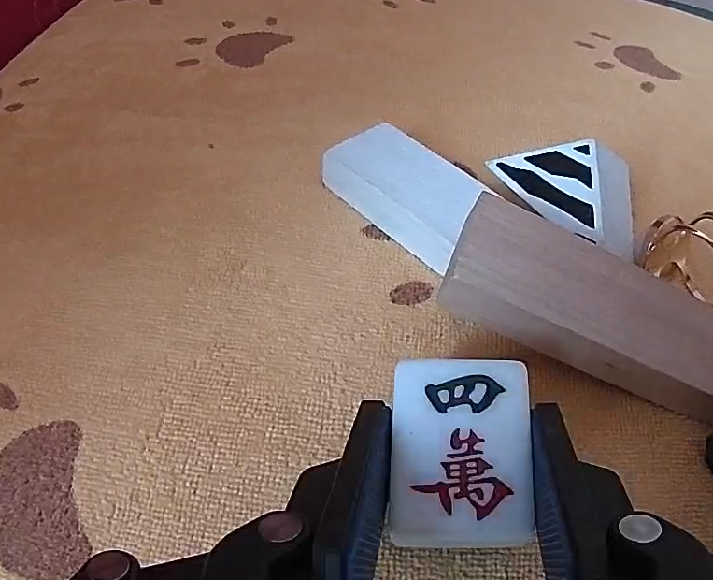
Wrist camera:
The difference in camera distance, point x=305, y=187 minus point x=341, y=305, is 3.4 cm.
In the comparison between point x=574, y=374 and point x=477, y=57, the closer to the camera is point x=574, y=374.
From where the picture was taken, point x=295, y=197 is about 19.7 cm away.
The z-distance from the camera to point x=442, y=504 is 10.4 cm.
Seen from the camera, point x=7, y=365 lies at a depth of 15.0 cm.
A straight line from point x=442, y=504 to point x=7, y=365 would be 13.1 cm long.
